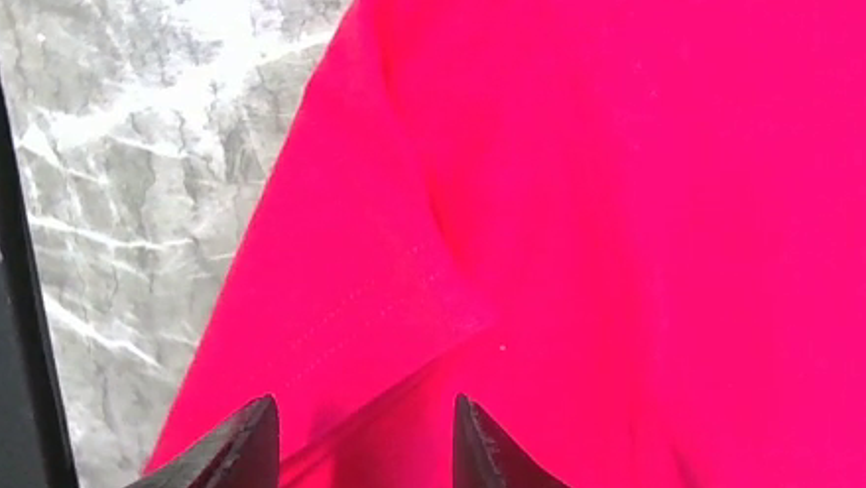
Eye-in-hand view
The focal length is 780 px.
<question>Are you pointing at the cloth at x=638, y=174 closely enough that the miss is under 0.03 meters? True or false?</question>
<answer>False.</answer>
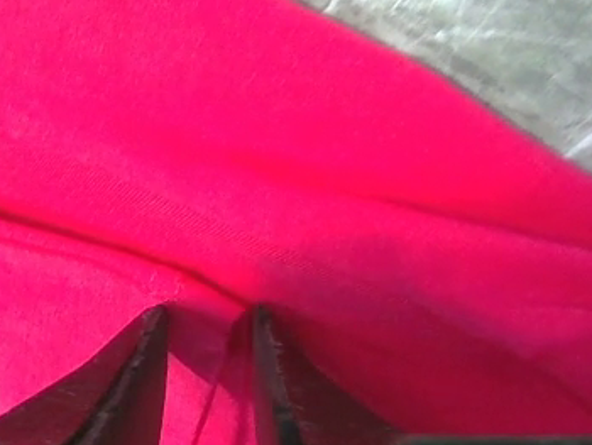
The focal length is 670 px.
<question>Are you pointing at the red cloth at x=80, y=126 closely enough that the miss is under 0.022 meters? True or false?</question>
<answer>False.</answer>
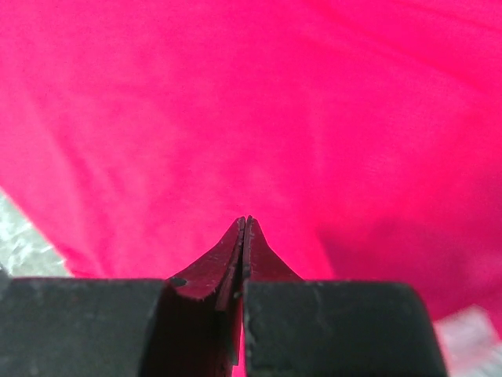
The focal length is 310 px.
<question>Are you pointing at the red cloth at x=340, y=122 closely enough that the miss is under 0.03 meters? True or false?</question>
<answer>False.</answer>
